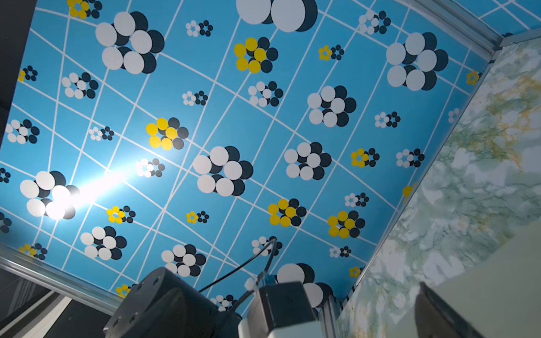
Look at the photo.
How far back from the lens is the surface at [134, 244]?
1: 43.1 centimetres
2: 74.0 centimetres
2
Determine whether the surface at [384, 332] is located at a distance greater than 30 centimetres from the camera.
1: Yes
2: No
1
When you look at this picture and think about how far things are from the camera, which would you say is nearer, the surface at [215, 10] or the surface at [384, 303]?
1: the surface at [384, 303]
2: the surface at [215, 10]
1
Give me the range from the camera to the surface at [528, 115].
1: 75.2 centimetres
2: 161.3 centimetres
3: 16.3 centimetres
4: 35.0 centimetres
4
Please report the distance between the lens and the surface at [360, 207].
1: 29.8 centimetres
2: 65.4 centimetres
2
More than 100 centimetres between the camera and the surface at [341, 173]?
1: No
2: Yes
1
